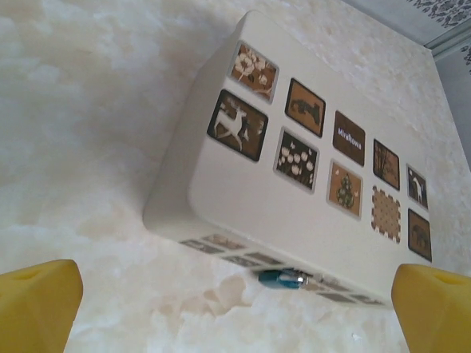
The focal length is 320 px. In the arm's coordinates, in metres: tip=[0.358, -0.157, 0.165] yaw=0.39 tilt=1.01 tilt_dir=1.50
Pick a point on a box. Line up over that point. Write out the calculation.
Box: pixel (288, 172)
Spot straight below the gripper: (106, 288)
Gap right in the picture ≈ 0.086 m
Gap up in the picture ≈ 0.073 m
Picture right, in the arm's axes = (cos(yaw), sin(yaw)) = (cos(0.39), sin(0.39)) = (0.925, 0.380)
Picture up, in the arm's axes = (-sin(yaw), cos(yaw)) = (-0.380, 0.925)
Move = gap right × picture right + gap up × picture up = 0.086 × (0.925, 0.380) + 0.073 × (-0.380, 0.925) = (0.052, 0.100) m
New position = tip + move = (0.358, -0.157) + (0.052, 0.100) = (0.410, -0.057) m
Distance to move = √(0.052² + 0.100²) = 0.113 m
Lined up before moving (within 0.02 m)? 0.113 ≥ 0.02, so no
